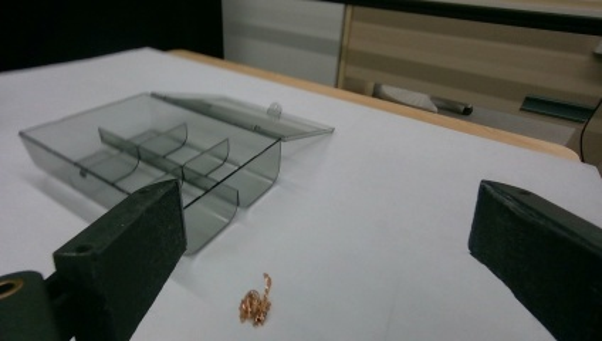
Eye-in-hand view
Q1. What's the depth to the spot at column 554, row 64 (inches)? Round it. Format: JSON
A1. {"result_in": 41}

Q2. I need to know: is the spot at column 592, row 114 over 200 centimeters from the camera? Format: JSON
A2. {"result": false}

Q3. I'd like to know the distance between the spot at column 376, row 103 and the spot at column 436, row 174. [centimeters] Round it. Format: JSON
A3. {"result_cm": 22}

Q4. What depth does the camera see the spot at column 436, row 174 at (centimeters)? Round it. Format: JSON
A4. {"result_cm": 32}

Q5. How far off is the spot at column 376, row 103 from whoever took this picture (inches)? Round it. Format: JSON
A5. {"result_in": 20}

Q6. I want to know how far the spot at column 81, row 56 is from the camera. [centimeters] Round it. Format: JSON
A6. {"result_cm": 101}

